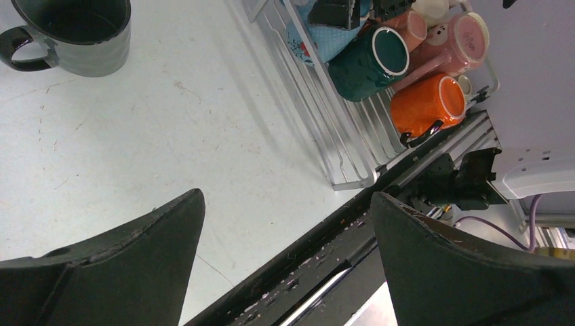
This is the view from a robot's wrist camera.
To swap the dark teal cup seen at (x=370, y=64) and the grey cup seen at (x=78, y=28), which way should someone at the camera slide the dark teal cup seen at (x=370, y=64), left or right?
left

If the dark teal cup seen at (x=370, y=64) and the grey cup seen at (x=78, y=28) were packed in a box in reverse order from how the photo shows them, which side would the dark teal cup seen at (x=370, y=64) be on, right or left?
left

If the image were mirrored left to right before planning, on which side, right or left, would the orange cup seen at (x=428, y=104) appear?
left

